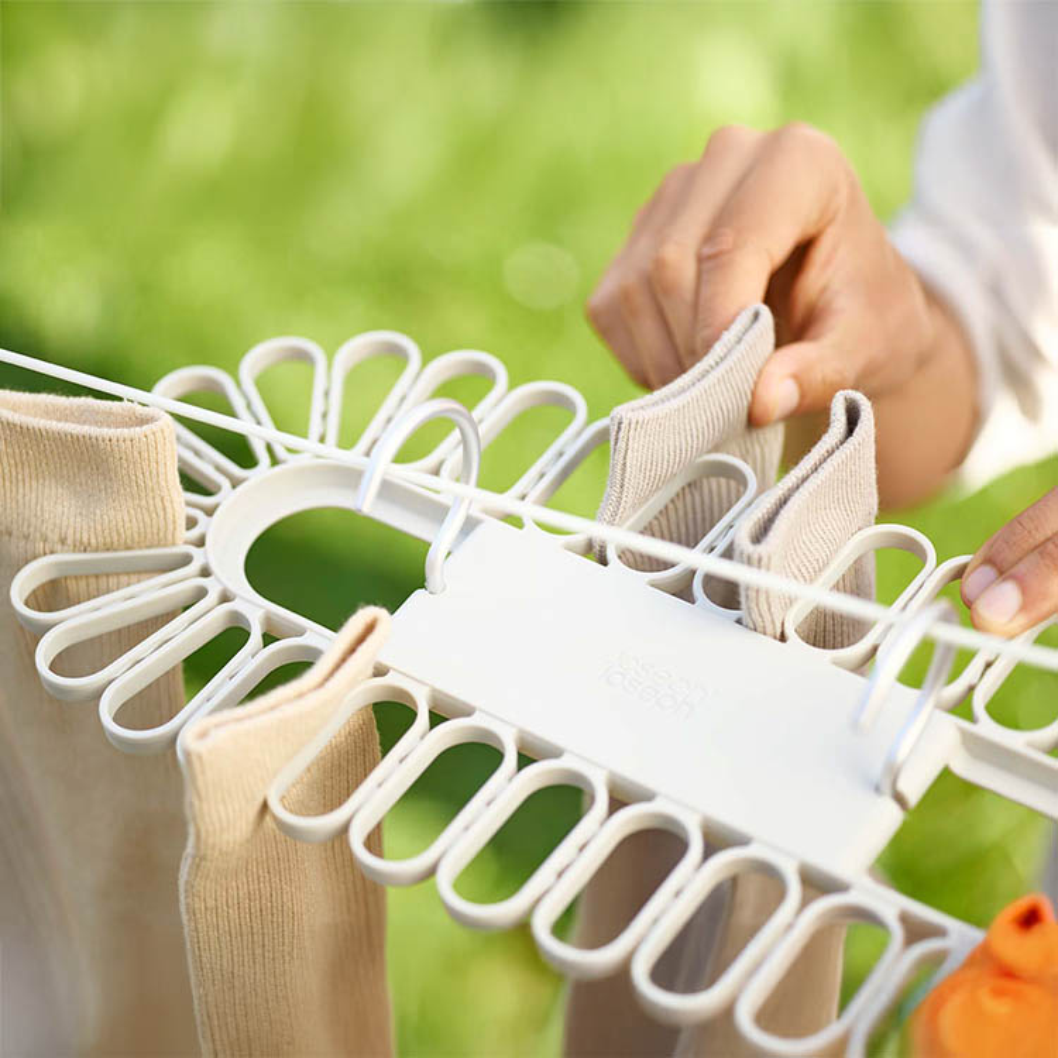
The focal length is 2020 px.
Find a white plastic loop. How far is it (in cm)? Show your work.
Pixel: (466, 476)
Opposite edges: (423, 404), (435, 594)
Span in pixels = sqrt((435 - 423)**2 + (594 - 404)**2) = 190 px
Actual span ~ 5.5 cm
Distance from the camera = focal length * actual span / span in pixels = 2020 * 5.5 / 190 = 58.5 cm
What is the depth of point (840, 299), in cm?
72.6
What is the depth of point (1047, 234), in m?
0.814
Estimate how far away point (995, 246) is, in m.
0.829
